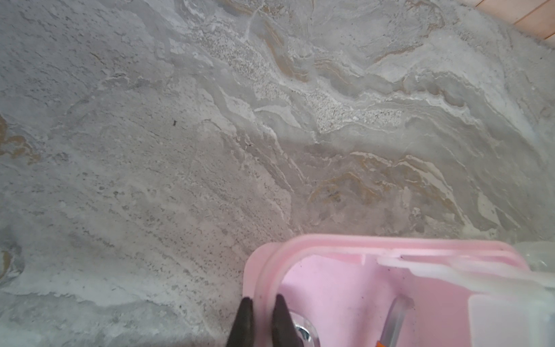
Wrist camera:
So how far away from us is the spot at pixel <168, 170> in this picture? (in inches) No need to be exact. Answer in JSON. -> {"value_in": 6}
Say whether the spot at pixel <371, 169> is located less than 17 inches from the camera that shot this. Answer in JSON. -> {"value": true}
Between the spot at pixel <174, 32> and the spot at pixel <403, 50>, how far is it? (in inches) No need to be exact. Answer in JSON. -> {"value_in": 8}
How far is the spot at pixel <236, 129> from the spot at pixel <54, 23>? (in inches) No need to be exact. Answer in JSON. -> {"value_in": 5}
Give me the range from the camera to the spot at pixel <174, 32>. (in inches) No need to be exact. Answer in JSON. -> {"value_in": 6}
